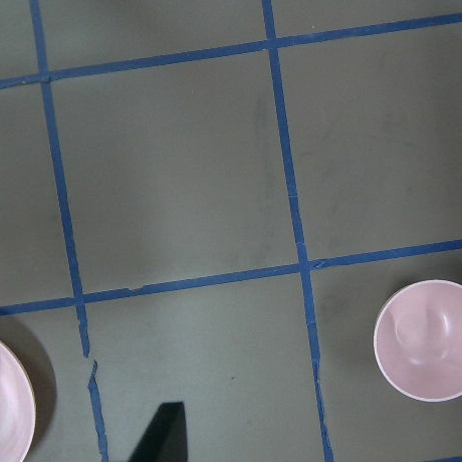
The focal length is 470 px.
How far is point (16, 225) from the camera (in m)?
0.495
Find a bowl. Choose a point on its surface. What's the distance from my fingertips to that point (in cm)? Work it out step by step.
Where the fingertips would meet: pixel (325, 410), depth ≈ 16.0 cm
Bowl: pixel (434, 336), depth ≈ 50.4 cm
Forward = object depth − fingertip depth = 50.4 − 16.0 = 34.4 cm
Right of the fingertips ≈ 14.4 cm
Down from the fingertips ≈ 4.4 cm
Distance = √(forward² + right² + down²) = √(34.4² + 14.4² + 4.4²) = 37.6 cm
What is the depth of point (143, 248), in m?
0.499
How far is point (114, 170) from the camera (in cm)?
49.3
